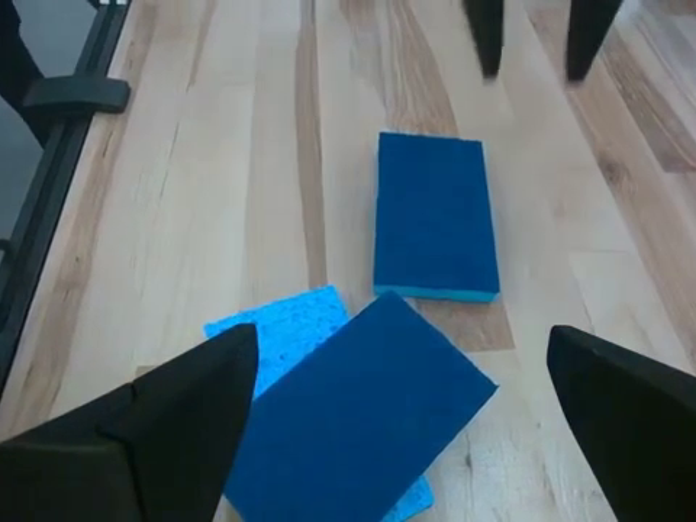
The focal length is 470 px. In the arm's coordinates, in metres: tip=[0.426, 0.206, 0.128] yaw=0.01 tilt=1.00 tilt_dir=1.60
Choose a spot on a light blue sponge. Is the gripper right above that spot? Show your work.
Light blue sponge: at (276, 332)
Where the gripper would land: (391, 453)
Offset right in the image ≈ -0.051 m
Offset up in the image ≈ 0.055 m
Image right, in the arm's axes = (cos(yaw), sin(yaw)) = (cos(0.01), sin(0.01)) = (1.000, 0.010)
Image up, in the arm's axes = (-sin(yaw), cos(yaw)) = (-0.010, 1.000)
Move = offset right × image right + offset up × image up = -0.051 × (1.000, 0.010) + 0.055 × (-0.010, 1.000) = (-0.052, 0.054) m
Target = tip + move = (0.426, 0.206) + (-0.052, 0.054) = (0.374, 0.260) m
Distance to move = √((-0.052)² + 0.054²) = 0.075 m
Lined up (within 0.02 m)? 0.075 ≥ 0.02, so no
